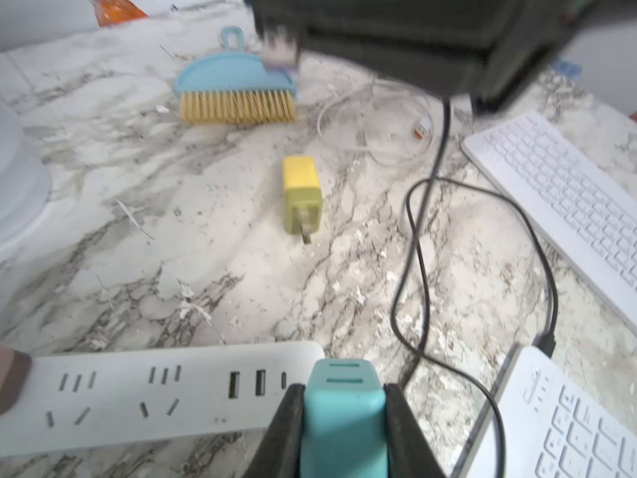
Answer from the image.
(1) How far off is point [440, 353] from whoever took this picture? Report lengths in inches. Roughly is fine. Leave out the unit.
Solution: 8
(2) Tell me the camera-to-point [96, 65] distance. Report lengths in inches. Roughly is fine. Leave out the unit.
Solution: 12
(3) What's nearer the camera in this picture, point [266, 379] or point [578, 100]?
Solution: point [266, 379]
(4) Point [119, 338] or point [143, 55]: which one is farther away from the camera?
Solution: point [143, 55]
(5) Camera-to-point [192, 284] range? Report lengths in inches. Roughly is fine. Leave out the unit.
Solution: 8
